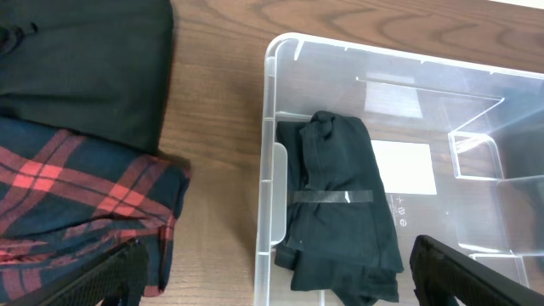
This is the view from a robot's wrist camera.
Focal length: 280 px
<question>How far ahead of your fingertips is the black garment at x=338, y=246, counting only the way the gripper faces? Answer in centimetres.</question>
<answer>About 14.6 cm along the axis.</answer>
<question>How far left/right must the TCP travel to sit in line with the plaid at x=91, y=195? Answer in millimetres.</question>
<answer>170 mm left.</answer>
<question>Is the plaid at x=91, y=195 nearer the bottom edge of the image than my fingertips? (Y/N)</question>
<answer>N.</answer>
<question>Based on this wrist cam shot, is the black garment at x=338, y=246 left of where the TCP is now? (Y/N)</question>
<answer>N</answer>
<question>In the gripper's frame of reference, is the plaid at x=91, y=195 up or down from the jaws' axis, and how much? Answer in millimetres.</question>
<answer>Move 75 mm down.</answer>
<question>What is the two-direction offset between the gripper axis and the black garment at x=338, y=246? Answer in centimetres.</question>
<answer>You'd move 6.8 cm right and 14.3 cm down.</answer>
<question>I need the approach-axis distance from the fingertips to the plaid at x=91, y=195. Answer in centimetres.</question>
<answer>It's 14.0 cm.</answer>
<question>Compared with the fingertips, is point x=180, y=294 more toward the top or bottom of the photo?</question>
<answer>Point x=180, y=294 is closer to the bottom edge than the fingertips.</answer>
